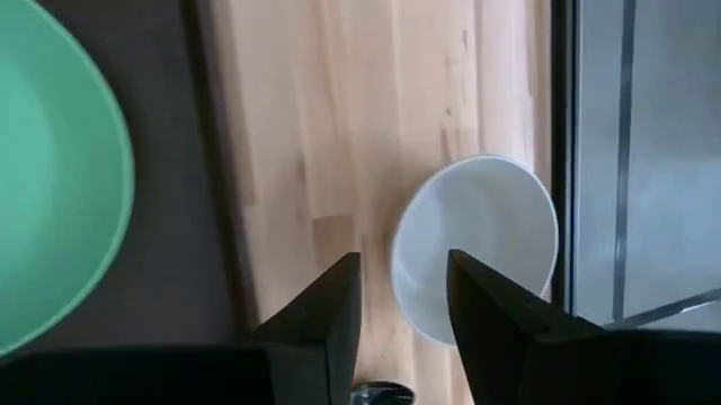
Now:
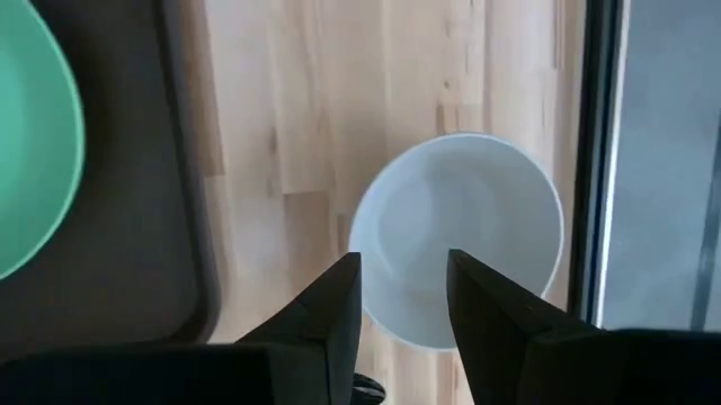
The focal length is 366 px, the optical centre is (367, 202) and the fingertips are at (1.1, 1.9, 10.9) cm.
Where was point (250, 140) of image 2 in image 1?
[280, 169]
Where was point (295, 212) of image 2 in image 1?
[323, 234]
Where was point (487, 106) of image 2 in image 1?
[481, 129]
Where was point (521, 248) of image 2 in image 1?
[520, 250]
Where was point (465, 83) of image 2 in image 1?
[463, 110]
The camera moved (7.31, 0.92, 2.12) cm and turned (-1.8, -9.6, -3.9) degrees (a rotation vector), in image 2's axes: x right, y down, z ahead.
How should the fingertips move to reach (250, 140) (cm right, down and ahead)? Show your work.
In image 1: (280, 169)
Lens distortion: small
Corrected for the turn = (280, 169) rotated by (1.8, 9.6, 3.9) degrees = (345, 155)
Disparity in x = 345 - 250 = 95 px
Pixels from centre = 345 - 367 = -22 px
Depth = (focal length * move right - pixels from centre * move ahead) / disparity = (366 * 7.31 - (-22) * 2.12) / 95 = (2675.46 - (-46.64)) / 95 = 2722.1 / 95 = 28.7 cm
Right of the camera = (x - centre x) * depth / focal length = (250 - 367) * 28.7 / 366 = -9.2 cm
Down from the camera = (y - centre y) * depth / focal length = (140 - 202) * 28.7 / 366 = -4.9 cm
Offset = (right, down, depth) - fingertips = (-9.2, -4.9, 28.7) - (1.1, 1.9, 10.9) = (-10.3, -6.8, 17.8) cm
Between the fingers? no
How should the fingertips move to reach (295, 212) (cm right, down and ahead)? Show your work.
In image 1: (323, 234)
Lens distortion: small
Corrected for the turn = (323, 234) rotated by (1.8, 9.6, 3.9) degrees = (383, 221)
Disparity in x = 383 - 295 = 88 px
Pixels from centre = 383 - 367 = 16 px
Depth = (focal length * move right - pixels from centre * move ahead) / disparity = (366 * 7.31 - 16 * 2.12) / 88 = (2675.46 - 33.92) / 88 = 2641.54 / 88 = 30.0 cm
Right of the camera = (x - centre x) * depth / focal length = (295 - 367) * 30.0 / 366 = -5.9 cm
Down from the camera = (y - centre y) * depth / focal length = (212 - 202) * 30.0 / 366 = 0.8 cm
Offset = (right, down, depth) - fingertips = (-5.9, 0.8, 30.0) - (1.1, 1.9, 10.9) = (-7.0, -1.1, 19.1) cm
Between the fingers? no
